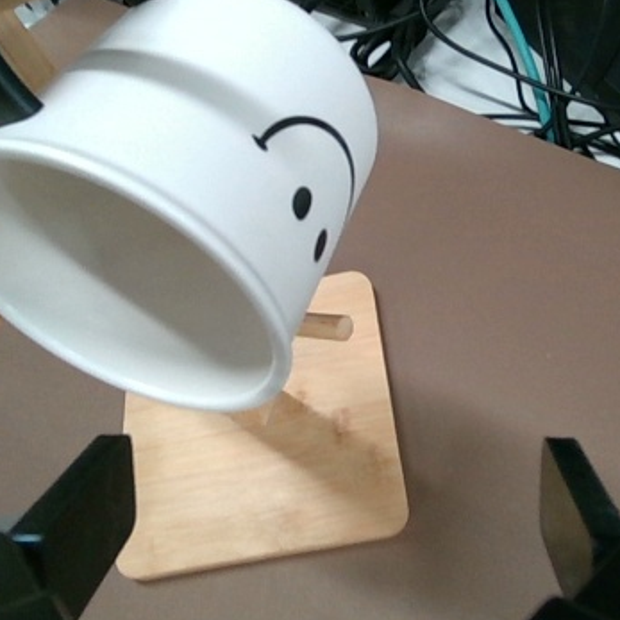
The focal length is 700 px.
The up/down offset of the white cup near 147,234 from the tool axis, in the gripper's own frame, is 5.3 cm up.
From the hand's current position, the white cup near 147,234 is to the left.
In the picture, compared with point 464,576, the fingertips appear higher.
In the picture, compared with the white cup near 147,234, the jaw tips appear lower.
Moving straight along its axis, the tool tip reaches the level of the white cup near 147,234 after 3.8 cm.
